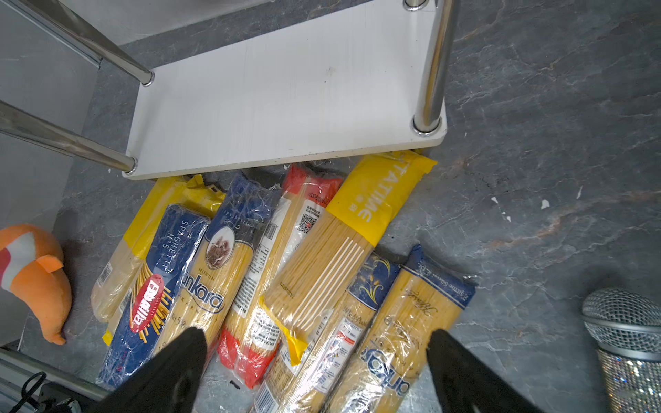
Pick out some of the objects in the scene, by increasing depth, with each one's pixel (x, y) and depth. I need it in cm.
- yellow spaghetti package: [425, 298], 25.1 cm
- yellow spaghetti package: [313, 281], 26.5 cm
- yellow spaghetti package: [304, 387], 26.7 cm
- red spaghetti package: [249, 339], 30.6 cm
- yellow spaghetti package: [221, 261], 31.0 cm
- blue spaghetti package: [180, 230], 34.6 cm
- yellow spaghetti package: [112, 326], 38.5 cm
- yellow spaghetti package: [109, 293], 39.3 cm

